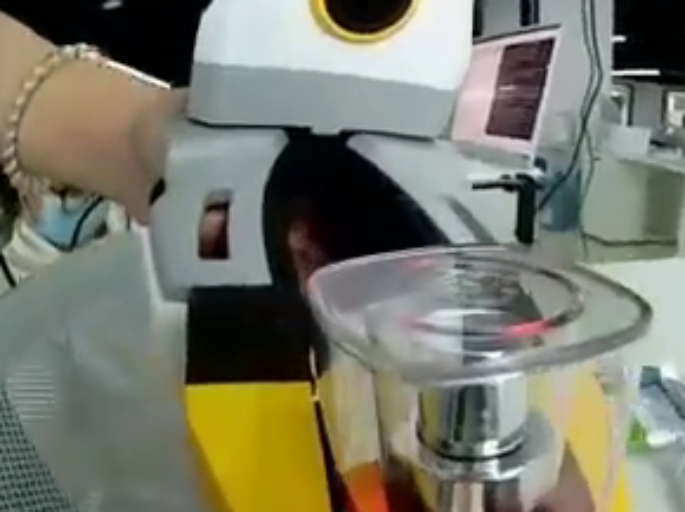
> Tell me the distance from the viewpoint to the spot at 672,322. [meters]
The depth is 0.470 meters.
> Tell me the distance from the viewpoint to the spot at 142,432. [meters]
The depth is 0.305 meters.
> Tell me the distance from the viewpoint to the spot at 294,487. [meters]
The depth is 0.067 meters.
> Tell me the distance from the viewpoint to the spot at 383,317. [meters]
The depth is 0.065 meters.
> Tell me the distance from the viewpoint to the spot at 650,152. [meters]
The depth is 3.324 meters.
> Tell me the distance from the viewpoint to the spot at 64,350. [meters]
The depth is 0.270 meters.
